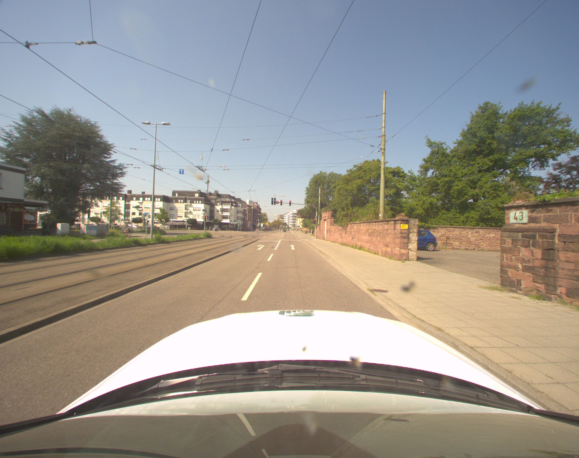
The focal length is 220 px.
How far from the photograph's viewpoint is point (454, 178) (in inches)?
979

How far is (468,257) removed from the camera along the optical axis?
12569 mm

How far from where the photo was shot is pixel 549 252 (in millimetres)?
4403

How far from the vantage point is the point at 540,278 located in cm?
451

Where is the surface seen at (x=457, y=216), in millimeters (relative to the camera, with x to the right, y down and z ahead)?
(19250, -1319, 25486)

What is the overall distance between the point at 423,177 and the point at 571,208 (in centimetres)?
2849

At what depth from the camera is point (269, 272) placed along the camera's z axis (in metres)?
7.78

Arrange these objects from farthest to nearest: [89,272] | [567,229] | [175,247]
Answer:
1. [175,247]
2. [89,272]
3. [567,229]

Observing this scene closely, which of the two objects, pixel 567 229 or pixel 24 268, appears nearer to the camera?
pixel 567 229

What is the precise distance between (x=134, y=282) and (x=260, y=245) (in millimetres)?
14453

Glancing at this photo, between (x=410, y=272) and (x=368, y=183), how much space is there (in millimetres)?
26010

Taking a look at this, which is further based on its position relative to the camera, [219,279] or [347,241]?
[347,241]

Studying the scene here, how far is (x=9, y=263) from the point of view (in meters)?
8.09

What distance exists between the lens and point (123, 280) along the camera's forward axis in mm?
6134

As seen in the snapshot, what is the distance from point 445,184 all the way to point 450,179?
2.47 feet

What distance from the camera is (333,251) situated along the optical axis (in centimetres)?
1366

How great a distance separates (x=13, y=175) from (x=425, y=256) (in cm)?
3780

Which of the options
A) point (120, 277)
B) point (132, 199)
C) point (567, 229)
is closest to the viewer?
point (567, 229)

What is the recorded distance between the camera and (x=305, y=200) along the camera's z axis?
46.8 metres

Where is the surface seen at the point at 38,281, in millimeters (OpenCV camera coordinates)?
(-6751, 1401, 5747)

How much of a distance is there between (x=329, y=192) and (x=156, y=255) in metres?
39.4

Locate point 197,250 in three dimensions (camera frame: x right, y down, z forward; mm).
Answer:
(-6309, 1475, 14268)
